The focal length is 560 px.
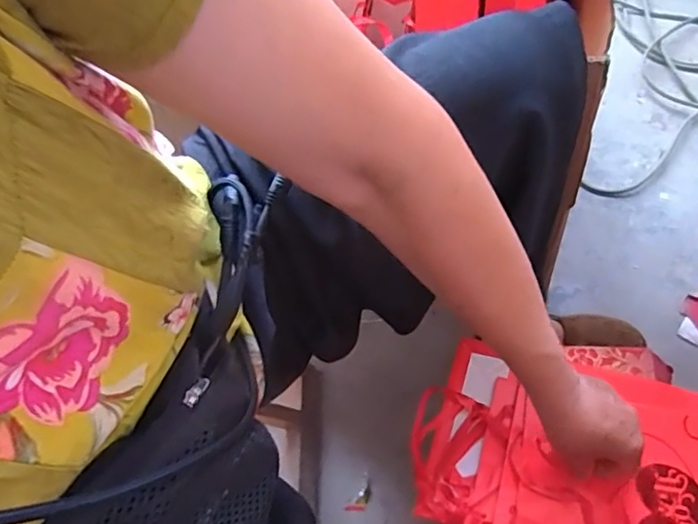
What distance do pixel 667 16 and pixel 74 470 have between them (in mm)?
1319

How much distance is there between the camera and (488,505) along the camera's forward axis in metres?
0.484

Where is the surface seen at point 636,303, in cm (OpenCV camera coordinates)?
(43.9, 6.3, 79.2)

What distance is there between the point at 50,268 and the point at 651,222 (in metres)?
0.886

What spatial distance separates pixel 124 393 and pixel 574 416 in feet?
0.971

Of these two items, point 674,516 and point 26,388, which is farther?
point 674,516

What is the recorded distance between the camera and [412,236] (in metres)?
0.320

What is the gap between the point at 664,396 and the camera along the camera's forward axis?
51.0cm

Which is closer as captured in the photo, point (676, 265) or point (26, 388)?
point (26, 388)

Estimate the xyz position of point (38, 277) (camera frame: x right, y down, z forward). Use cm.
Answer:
(-11.6, 0.7, 23.2)

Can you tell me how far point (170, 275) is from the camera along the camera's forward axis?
283 mm

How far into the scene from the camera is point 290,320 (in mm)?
448

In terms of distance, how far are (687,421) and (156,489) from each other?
0.470 m

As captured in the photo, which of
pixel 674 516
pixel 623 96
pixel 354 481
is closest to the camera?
pixel 674 516

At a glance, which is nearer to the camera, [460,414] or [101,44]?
[101,44]

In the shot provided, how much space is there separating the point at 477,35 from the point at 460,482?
385mm

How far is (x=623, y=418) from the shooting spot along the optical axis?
411 millimetres

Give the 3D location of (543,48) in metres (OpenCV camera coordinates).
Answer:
(0.140, -0.151, 0.389)

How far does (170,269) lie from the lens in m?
0.283

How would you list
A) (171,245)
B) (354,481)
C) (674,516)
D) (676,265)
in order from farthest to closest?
(676,265), (354,481), (674,516), (171,245)

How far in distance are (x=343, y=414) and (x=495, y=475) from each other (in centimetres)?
31.4

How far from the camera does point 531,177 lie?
15.90 inches

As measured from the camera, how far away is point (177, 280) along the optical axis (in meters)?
0.288
